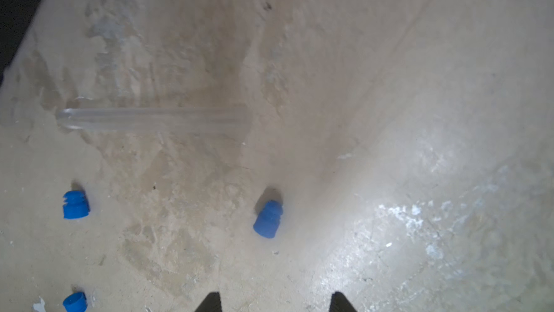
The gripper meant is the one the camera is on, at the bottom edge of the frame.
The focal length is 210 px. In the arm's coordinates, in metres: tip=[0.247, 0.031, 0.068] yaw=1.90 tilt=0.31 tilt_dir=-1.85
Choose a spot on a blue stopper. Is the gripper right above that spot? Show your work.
Blue stopper: at (266, 227)
Going straight down, the gripper lands at: (296, 236)
Gap right in the picture ≈ -0.018 m
Gap up in the picture ≈ 0.012 m
Picture right, in the arm's axes = (cos(yaw), sin(yaw)) = (cos(1.90), sin(1.90)) = (-0.323, 0.946)
Picture up, in the arm's axes = (-sin(yaw), cos(yaw)) = (-0.946, -0.323)
Move = gap right × picture right + gap up × picture up = -0.018 × (-0.323, 0.946) + 0.012 × (-0.946, -0.323) = (-0.006, -0.021) m
Goal = tip + move = (0.247, 0.031) + (-0.006, -0.021) = (0.241, 0.010) m
Distance to move = √((-0.006)² + (-0.021)²) = 0.022 m
Lined up (within 0.02 m)? 0.022 ≥ 0.02, so no
